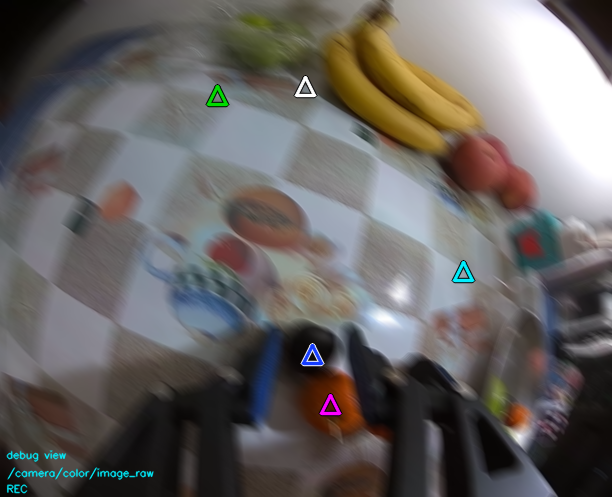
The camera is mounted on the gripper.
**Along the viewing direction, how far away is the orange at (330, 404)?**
101 mm.

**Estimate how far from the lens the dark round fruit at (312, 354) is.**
113 mm.

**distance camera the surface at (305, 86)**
190 mm.

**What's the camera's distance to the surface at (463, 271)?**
194 mm.

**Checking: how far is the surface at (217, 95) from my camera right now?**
149 mm.

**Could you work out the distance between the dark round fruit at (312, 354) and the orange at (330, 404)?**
28 mm.

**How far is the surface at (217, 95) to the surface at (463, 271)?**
278 mm.

